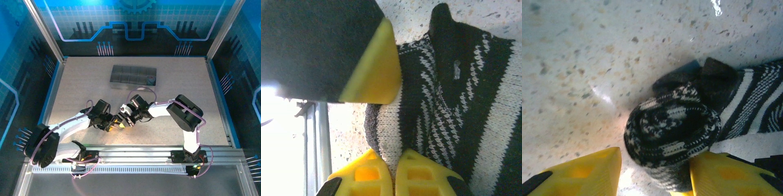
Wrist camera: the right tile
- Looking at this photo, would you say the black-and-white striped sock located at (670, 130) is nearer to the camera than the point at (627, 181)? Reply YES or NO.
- YES
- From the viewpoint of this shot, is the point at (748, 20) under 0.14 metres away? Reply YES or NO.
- YES
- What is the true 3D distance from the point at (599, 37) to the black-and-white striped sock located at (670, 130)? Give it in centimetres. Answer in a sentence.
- The 3D distance between the point at (599, 37) and the black-and-white striped sock located at (670, 130) comes to 5.3 centimetres.
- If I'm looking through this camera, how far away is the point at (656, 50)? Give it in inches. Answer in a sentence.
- The distance between the lens and the point at (656, 50) is 3.0 inches.
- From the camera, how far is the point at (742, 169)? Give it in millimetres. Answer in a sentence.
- Relative to the camera, the point at (742, 169) sits at a depth of 66 millimetres.
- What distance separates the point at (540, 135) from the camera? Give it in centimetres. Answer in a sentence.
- Looking through the camera, the point at (540, 135) is about 8.0 centimetres away.
